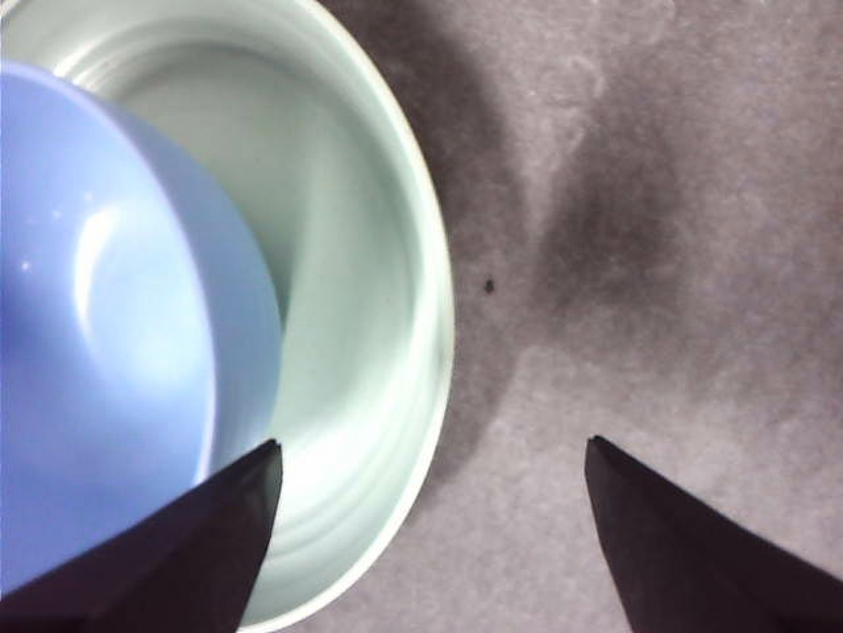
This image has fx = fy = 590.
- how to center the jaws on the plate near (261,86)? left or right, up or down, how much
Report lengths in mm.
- Left 54mm and up 71mm.
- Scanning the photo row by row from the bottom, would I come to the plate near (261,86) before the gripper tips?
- No.
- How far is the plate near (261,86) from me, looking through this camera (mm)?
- 185mm.
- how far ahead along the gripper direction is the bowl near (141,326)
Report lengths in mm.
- 78mm.
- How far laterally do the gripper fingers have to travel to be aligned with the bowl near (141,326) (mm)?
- Left 96mm.
